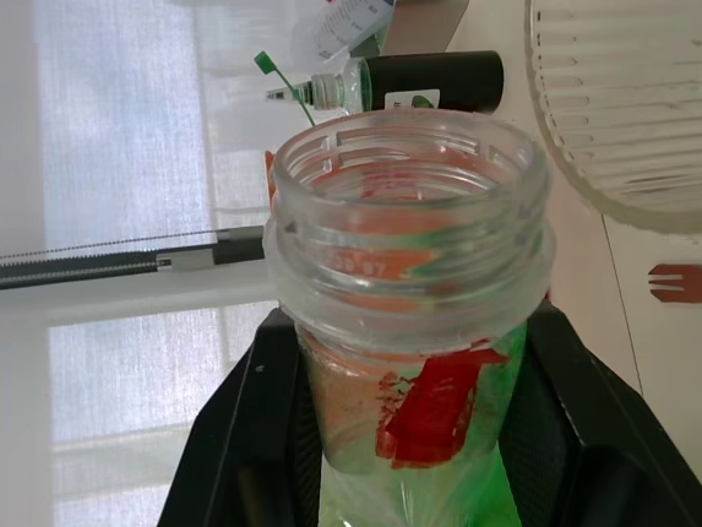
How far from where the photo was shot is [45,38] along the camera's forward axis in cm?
78.4

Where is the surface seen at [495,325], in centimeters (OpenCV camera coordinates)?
(1.9, 0.8, 6.3)

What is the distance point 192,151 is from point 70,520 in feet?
1.837

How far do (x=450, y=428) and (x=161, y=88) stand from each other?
2.760ft

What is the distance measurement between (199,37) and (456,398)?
2.875ft

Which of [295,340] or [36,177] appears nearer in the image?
[295,340]

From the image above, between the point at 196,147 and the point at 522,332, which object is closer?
the point at 522,332

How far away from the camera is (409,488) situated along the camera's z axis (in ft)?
0.244

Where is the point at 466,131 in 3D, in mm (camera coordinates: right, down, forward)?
(17, -19, 71)

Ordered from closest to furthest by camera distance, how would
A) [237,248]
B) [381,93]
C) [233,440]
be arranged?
[233,440] < [381,93] < [237,248]

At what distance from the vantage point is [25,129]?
759mm

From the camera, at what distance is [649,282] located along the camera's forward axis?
20.0 centimetres

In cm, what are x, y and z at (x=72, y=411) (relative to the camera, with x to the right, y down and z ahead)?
(-39.9, 21.2, 69.3)

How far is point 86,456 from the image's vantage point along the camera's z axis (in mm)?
684

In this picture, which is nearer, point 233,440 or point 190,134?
point 233,440

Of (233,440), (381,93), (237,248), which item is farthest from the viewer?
(237,248)

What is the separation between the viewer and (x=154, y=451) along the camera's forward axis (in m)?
0.689

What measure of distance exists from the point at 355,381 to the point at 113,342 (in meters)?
0.737

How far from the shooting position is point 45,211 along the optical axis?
742 mm

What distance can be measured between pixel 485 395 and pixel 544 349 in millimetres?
10

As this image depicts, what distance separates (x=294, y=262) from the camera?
0.209ft

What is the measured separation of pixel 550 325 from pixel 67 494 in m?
0.805

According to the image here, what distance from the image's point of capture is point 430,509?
77 mm
